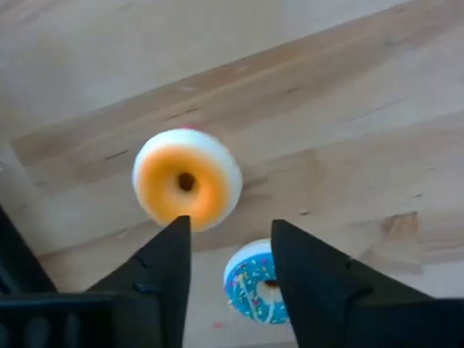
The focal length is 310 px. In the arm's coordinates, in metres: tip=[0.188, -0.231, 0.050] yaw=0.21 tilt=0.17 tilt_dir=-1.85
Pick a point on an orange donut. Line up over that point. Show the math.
Orange donut: pixel (188, 181)
Where the gripper would land: (235, 180)
Gap right in the picture ≈ -0.022 m
Gap up in the picture ≈ -0.003 m
Picture right, in the arm's axes = (cos(yaw), sin(yaw)) = (cos(0.21), sin(0.21)) = (0.978, 0.208)
Picture up, in the arm's axes = (-sin(yaw), cos(yaw)) = (-0.208, 0.978)
Move = gap right · picture right + gap up · picture up = -0.022 · (0.978, 0.208) + (-0.003) · (-0.208, 0.978) = (-0.021, -0.008) m
Goal = tip + move = (0.188, -0.231) + (-0.021, -0.008) = (0.167, -0.239) m
Distance to move = √((-0.021)² + (-0.008)²) = 0.022 m
Lined up already (within 0.02 m)? 0.022 ≥ 0.02, so no
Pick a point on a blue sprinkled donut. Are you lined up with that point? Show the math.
Blue sprinkled donut: pixel (254, 283)
Where the gripper would land: (235, 180)
Gap right in the picture ≈ 0.011 m
Gap up in the picture ≈ -0.057 m
Picture right, in the arm's axes = (cos(yaw), sin(yaw)) = (cos(0.21), sin(0.21)) = (0.978, 0.208)
Picture up, in the arm's axes = (-sin(yaw), cos(yaw)) = (-0.208, 0.978)
Move = gap right · picture right + gap up · picture up = 0.011 · (0.978, 0.208) + (-0.057) · (-0.208, 0.978) = (0.023, -0.053) m
Goal = tip + move = (0.188, -0.231) + (0.023, -0.053) = (0.211, -0.284) m
Distance to move = √(0.023² + (-0.053)²) = 0.058 m
Lined up (within 0.02 m)? 0.058 ≥ 0.02, so no
